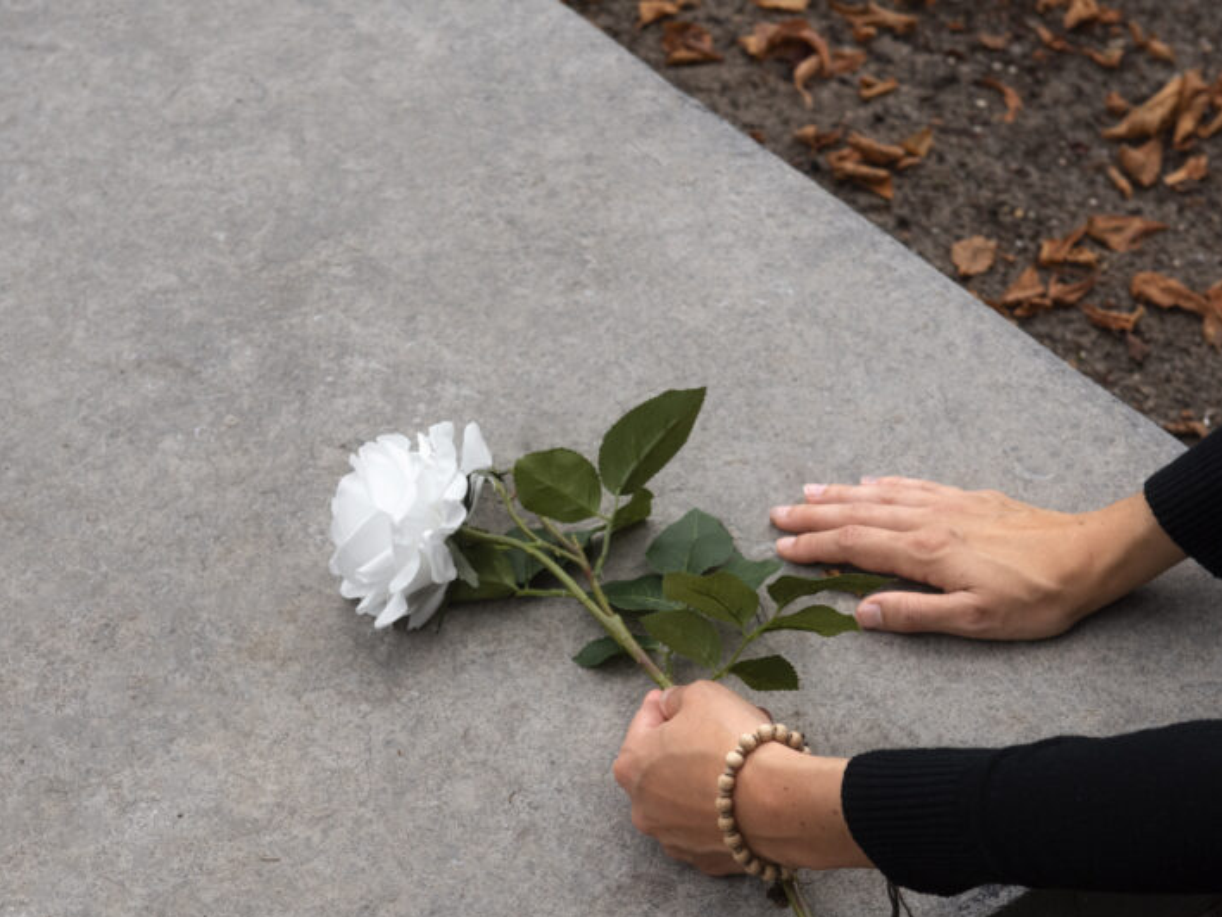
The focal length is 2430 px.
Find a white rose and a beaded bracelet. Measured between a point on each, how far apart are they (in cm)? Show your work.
White rose: pixel (403, 520), depth ≈ 107.8 cm
Beaded bracelet: pixel (727, 800), depth ≈ 101.8 cm
Gap in the image plane ≈ 18.4 cm
Depth gap = 107.8 − 101.8 = 6.0 cm
Total distance = √(gap in the image plane² + depth gap²) = √(18.4² + 6.0²) = 19.4 cm
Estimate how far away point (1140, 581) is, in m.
1.160
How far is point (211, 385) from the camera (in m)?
1.297
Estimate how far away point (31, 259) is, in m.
1.376
